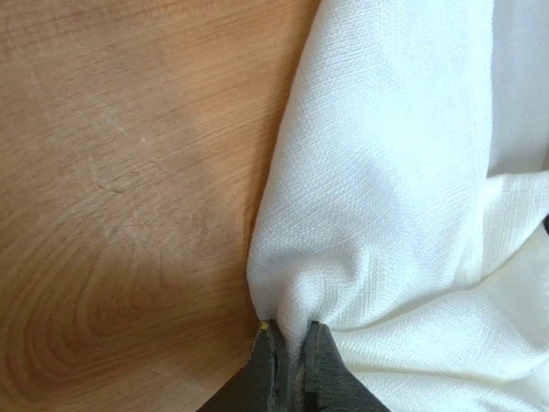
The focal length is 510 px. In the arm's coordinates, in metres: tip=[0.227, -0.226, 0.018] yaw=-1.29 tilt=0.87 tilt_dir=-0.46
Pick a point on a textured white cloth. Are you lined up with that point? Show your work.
Textured white cloth: at (460, 72)
Spot straight below the gripper: (273, 324)
Offset right in the image ≈ 0.064 m
Offset up in the image ≈ 0.076 m
Image right, in the arm's axes = (cos(yaw), sin(yaw)) = (cos(-1.29), sin(-1.29)) = (0.277, -0.961)
Image up, in the arm's axes = (-sin(yaw), cos(yaw)) = (0.961, 0.277)
Move = offset right * image right + offset up * image up = 0.064 * (0.277, -0.961) + 0.076 * (0.961, 0.277) = (0.091, -0.040) m
Target = tip + move = (0.227, -0.226) + (0.091, -0.040) = (0.318, -0.266) m
Distance to move = sqrt(0.091^2 + (-0.040)^2) = 0.099 m
Lined up (within 0.02 m)? 0.099 >= 0.02, so no
